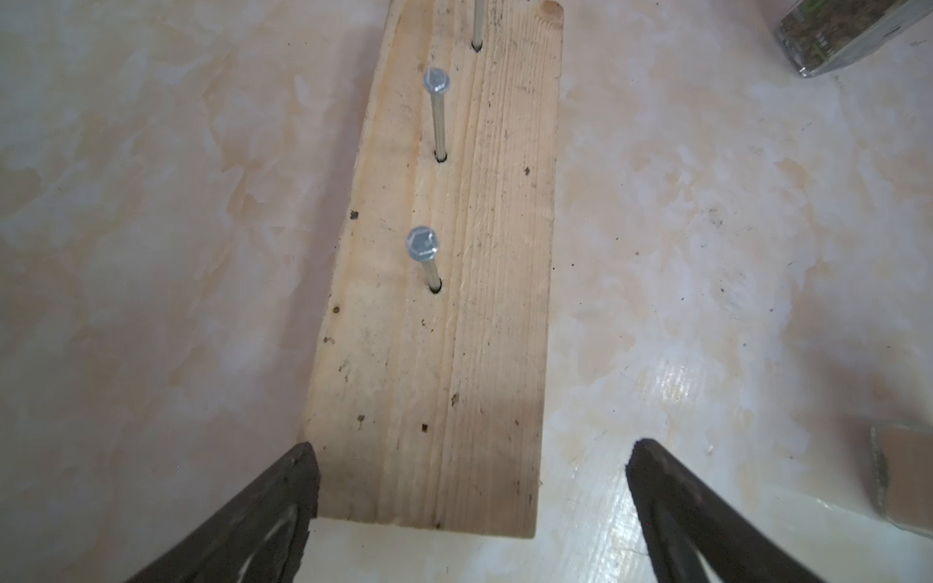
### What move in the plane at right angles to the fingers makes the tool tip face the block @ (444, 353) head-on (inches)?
left 0.4 inches / up 0.6 inches

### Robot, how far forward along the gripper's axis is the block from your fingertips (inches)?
1.1 inches

